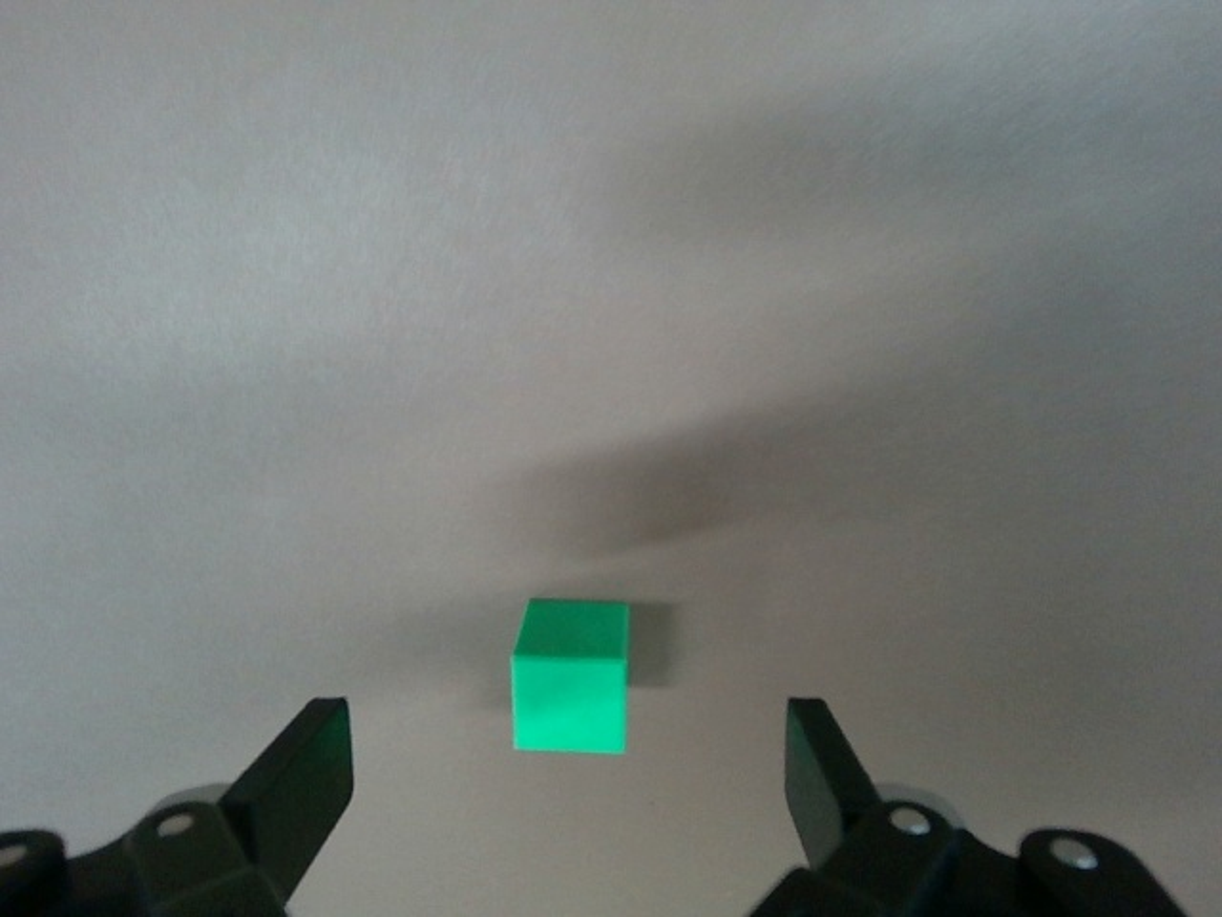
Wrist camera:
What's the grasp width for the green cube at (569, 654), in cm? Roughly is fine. 3 centimetres wide.
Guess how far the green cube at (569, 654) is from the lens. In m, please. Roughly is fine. 0.22 metres.
